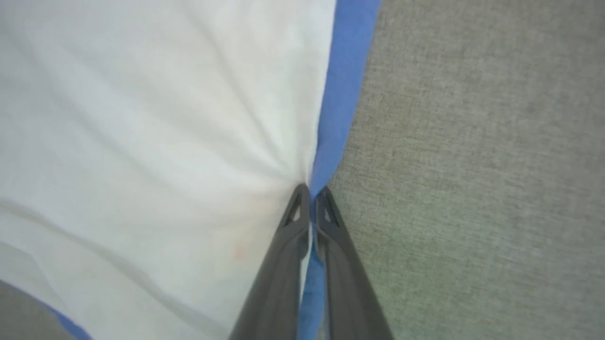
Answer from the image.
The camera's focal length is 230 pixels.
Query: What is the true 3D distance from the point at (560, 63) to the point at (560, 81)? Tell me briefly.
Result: The real-world distance between the point at (560, 63) and the point at (560, 81) is approximately 0.7 cm.
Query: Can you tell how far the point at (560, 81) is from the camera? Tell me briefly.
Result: The range from the camera to the point at (560, 81) is 8.2 cm.
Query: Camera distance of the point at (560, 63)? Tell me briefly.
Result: The depth of the point at (560, 63) is 8.2 cm.
